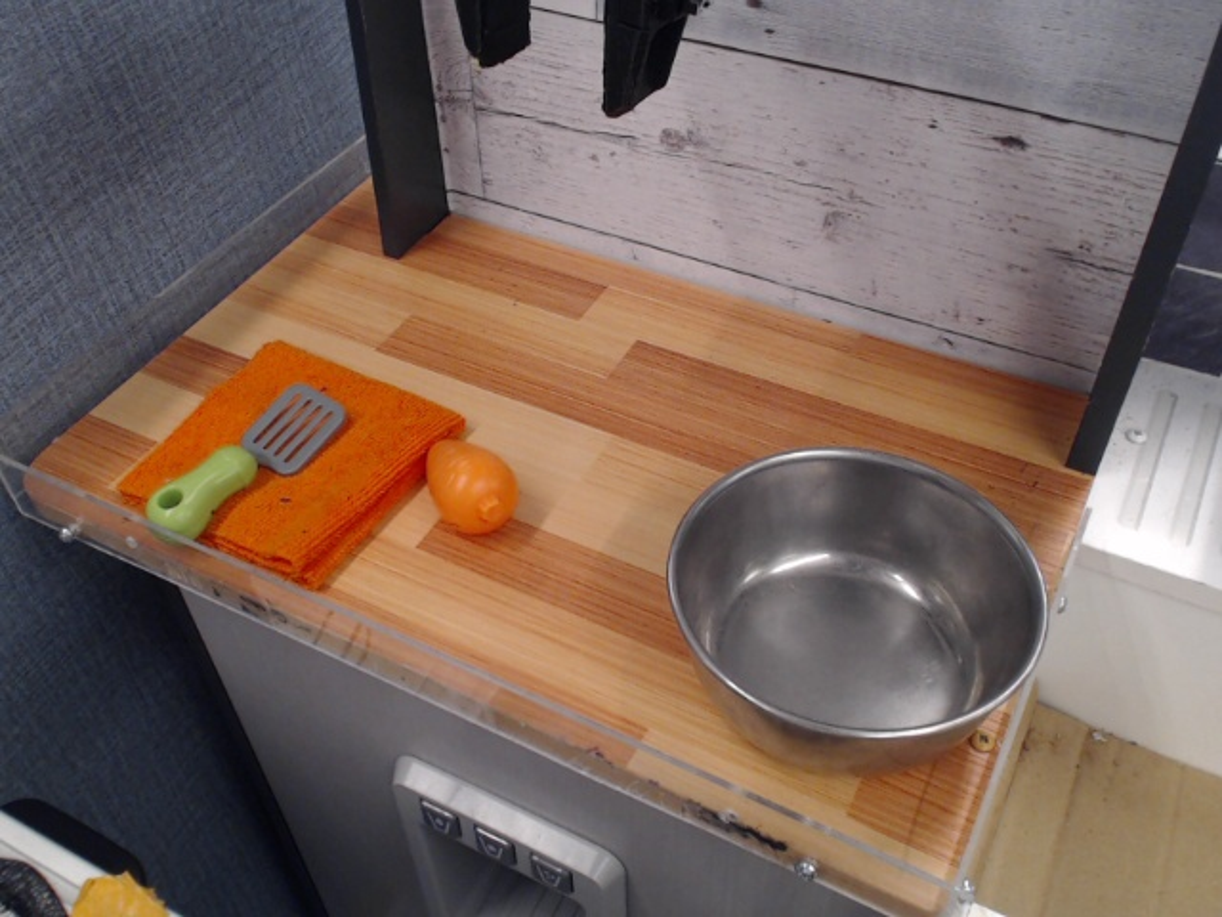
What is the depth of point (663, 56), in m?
0.383
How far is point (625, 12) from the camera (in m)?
0.353
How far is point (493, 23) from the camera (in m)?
0.398
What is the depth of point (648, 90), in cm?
38.9
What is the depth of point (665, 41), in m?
0.379
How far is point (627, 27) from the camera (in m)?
0.355
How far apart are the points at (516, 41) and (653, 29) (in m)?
0.074
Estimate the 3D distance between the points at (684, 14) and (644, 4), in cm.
1.3
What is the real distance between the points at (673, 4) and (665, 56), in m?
0.030
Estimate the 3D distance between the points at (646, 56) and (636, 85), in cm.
1.0
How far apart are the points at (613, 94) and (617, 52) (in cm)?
1.5
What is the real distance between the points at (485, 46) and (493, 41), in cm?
0.4
